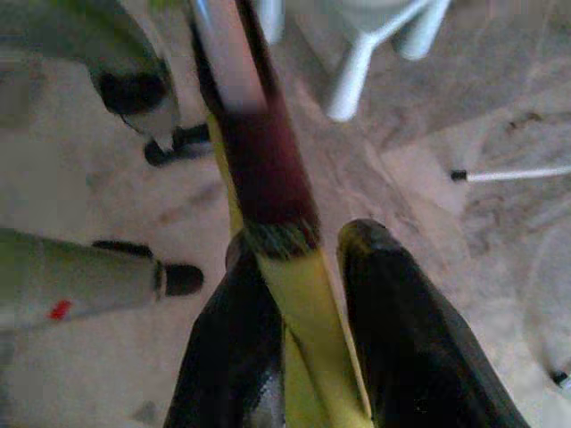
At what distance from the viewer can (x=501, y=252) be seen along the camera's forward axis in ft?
2.62

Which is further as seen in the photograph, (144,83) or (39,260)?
(144,83)

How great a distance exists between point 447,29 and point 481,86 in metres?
0.17

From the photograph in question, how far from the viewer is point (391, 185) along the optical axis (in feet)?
2.69

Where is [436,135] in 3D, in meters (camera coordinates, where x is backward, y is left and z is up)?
(-0.843, -0.357, 0.170)

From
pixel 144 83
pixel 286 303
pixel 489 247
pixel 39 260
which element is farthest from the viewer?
pixel 489 247

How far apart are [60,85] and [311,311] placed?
1.02m

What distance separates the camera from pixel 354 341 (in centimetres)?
7.2

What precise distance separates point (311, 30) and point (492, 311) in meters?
0.77

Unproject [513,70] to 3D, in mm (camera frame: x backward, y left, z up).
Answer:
(-877, -560, 336)

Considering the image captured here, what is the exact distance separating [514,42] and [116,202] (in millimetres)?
1027

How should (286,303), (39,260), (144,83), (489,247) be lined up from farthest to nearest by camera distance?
(489,247) → (144,83) → (39,260) → (286,303)

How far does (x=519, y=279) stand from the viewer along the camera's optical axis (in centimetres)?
79.1

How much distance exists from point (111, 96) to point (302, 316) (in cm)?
47.9

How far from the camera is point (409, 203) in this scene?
0.81 meters

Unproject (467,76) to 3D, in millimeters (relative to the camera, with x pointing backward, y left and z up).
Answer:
(-870, -445, 321)

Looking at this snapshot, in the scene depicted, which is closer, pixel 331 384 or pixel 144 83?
pixel 331 384

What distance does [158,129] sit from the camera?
0.59 meters

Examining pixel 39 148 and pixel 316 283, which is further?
pixel 39 148

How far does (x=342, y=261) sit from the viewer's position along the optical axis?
8.0 cm

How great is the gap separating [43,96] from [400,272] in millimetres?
1035

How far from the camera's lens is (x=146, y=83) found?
473mm

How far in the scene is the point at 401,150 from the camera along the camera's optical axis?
83.3 cm
